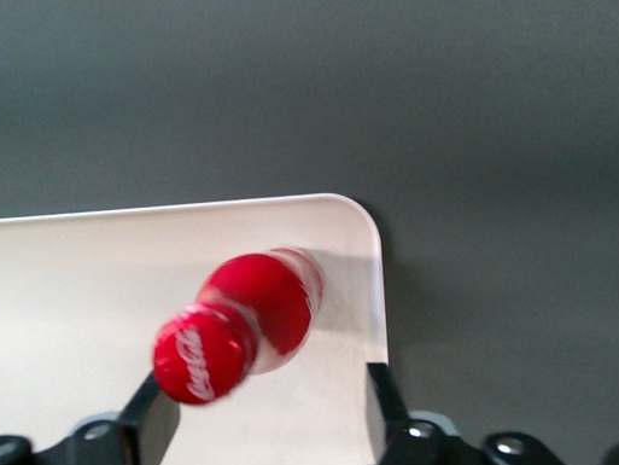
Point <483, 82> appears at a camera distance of 29.0 cm.
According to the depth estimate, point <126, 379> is 33.7 cm from the camera.
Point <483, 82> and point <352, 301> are 16.1 cm apart.
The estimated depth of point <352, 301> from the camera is 30.8 cm.
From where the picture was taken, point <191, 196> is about 32.4 cm away.
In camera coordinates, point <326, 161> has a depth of 30.8 cm.
